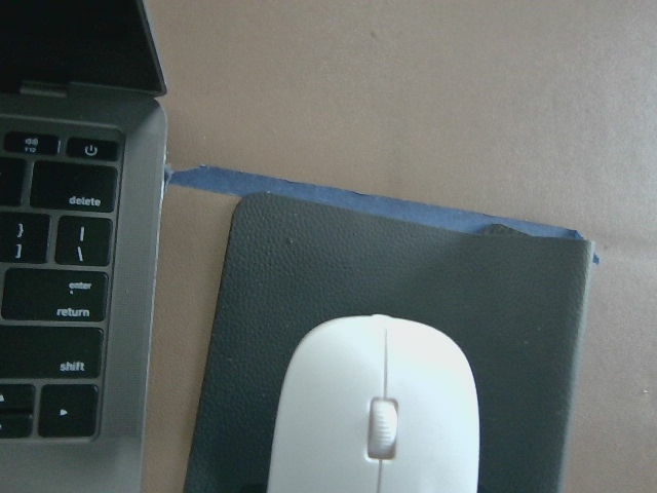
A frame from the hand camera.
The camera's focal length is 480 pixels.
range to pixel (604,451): 21.0 centimeters
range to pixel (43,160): 16.3 centimeters
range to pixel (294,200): 19.0 centimeters
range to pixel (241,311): 18.0 centimeters
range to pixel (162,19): 18.7 centimeters
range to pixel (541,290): 19.5 centimeters
